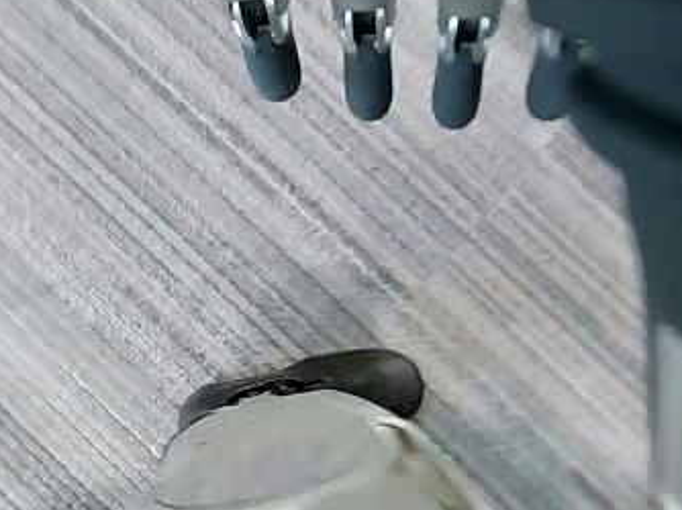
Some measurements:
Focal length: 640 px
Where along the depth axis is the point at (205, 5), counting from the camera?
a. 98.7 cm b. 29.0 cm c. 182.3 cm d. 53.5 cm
d
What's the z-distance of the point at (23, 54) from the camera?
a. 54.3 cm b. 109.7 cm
a
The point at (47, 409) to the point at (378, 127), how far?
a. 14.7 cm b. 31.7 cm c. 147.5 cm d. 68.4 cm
b
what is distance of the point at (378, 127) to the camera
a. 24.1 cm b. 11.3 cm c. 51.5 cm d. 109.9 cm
c
